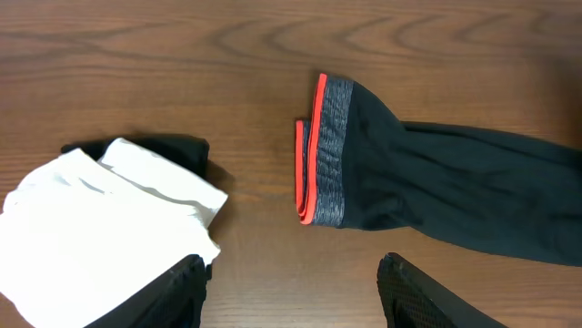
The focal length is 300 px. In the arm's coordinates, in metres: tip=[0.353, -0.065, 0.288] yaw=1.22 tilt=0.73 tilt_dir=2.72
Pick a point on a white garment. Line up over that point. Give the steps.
White garment: pixel (95, 235)
Going straight down, the gripper lands at: (278, 253)
Error right in the picture ≈ -0.190 m
Error up in the picture ≈ 0.017 m
Picture right, in the arm's axes = (cos(yaw), sin(yaw)) = (cos(1.22), sin(1.22)) = (0.344, 0.939)
Picture up, in the arm's axes = (-sin(yaw), cos(yaw)) = (-0.939, 0.344)
Move = error right × picture right + error up × picture up = -0.190 × (0.344, 0.939) + 0.017 × (-0.939, 0.344) = (-0.081, -0.173) m
Target = tip + move = (0.353, -0.065) + (-0.081, -0.173) = (0.272, -0.238) m
Length of the move = √((-0.081)² + (-0.173)²) = 0.191 m
Lined up already (within 0.02 m)? 0.191 ≥ 0.02, so no
